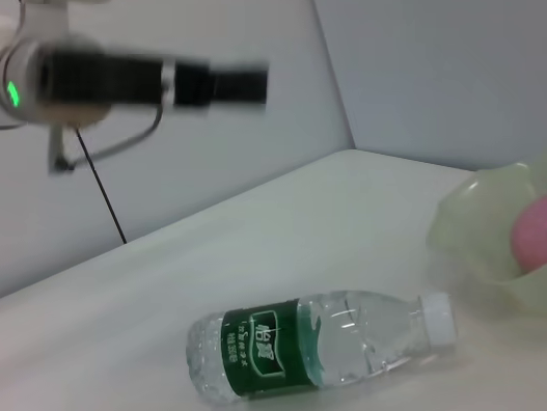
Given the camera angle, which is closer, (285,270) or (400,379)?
(400,379)

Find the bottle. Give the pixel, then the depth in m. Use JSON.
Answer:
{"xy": [323, 344], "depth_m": 0.400}

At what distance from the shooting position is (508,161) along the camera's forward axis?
672mm

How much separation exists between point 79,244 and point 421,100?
18.75 inches

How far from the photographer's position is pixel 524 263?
44.9 cm

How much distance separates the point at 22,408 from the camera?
521 millimetres

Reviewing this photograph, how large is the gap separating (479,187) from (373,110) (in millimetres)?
348

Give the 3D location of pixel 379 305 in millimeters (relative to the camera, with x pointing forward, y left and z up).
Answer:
(410, -69, -66)

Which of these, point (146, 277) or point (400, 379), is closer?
point (400, 379)

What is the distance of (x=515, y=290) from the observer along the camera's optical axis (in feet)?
1.29

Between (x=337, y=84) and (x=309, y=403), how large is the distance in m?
0.58

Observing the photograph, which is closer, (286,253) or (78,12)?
(286,253)

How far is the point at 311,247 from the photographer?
0.65 metres

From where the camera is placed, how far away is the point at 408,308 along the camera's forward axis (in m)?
0.41

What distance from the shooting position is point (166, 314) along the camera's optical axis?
0.60m

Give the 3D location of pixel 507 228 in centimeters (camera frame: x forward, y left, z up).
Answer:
(51.4, -18.9, -1.9)

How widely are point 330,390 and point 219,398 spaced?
7.7 centimetres

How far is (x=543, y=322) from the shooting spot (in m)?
0.42
